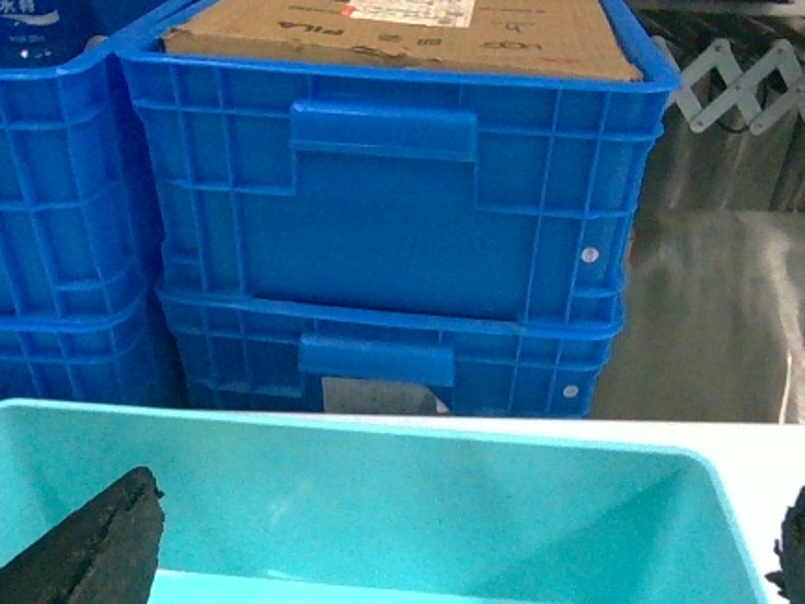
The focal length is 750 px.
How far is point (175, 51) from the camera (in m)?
0.436
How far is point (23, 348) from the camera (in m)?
0.474
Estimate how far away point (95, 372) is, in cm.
48.9
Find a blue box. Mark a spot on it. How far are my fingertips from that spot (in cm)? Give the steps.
Where the fingertips would meet: pixel (470, 497), depth ≈ 10.1 cm
Blue box: pixel (452, 194), depth ≈ 44.0 cm
Ahead = object depth - fingertip depth = 44.0 - 10.1 = 33.9 cm
Right of the fingertips ≈ 2.0 cm
Down from the fingertips ≈ -10.3 cm
Total distance = sqrt(ahead^2 + right^2 + down^2) = sqrt(33.9^2 + 2.0^2 + (-10.3)^2) = 35.5 cm
